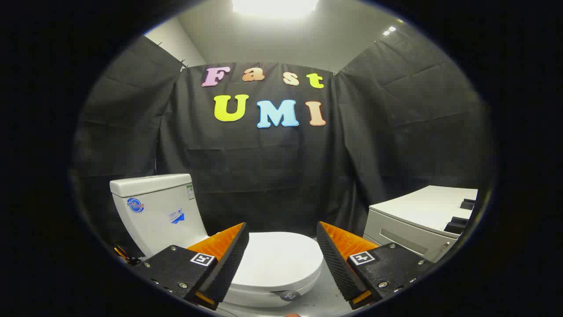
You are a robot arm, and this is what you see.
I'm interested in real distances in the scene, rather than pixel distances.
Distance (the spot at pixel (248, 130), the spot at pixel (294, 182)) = 0.66 m
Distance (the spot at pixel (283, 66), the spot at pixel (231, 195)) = 1.80 m
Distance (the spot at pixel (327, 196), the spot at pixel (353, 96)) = 1.15 m
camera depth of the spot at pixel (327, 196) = 1.34 m
